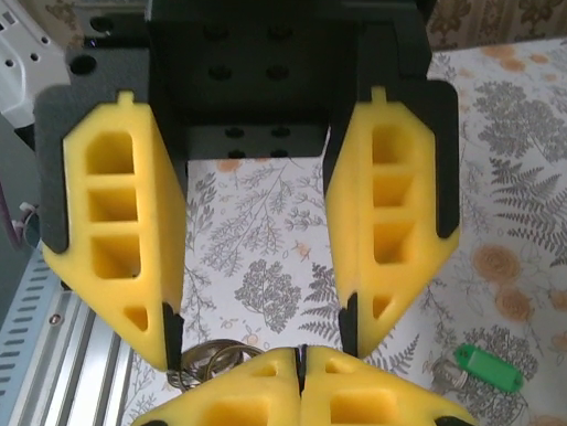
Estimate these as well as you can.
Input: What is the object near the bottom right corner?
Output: A green plastic tag with a metal ring
Input: Would you say the floral table at pixel x=556, y=162 lies more than 200 millimeters from where the camera is? Yes or no?
Output: yes
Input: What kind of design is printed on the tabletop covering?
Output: It has grey leaves and ferns with peach-coloured flowers on a white background.
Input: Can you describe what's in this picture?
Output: Yellow and black gripper fingers hang over a white surface printed with plants and flowers, with a green plastic tag on a metal ring at the right and some metal rings partly hidden behind the fingers.
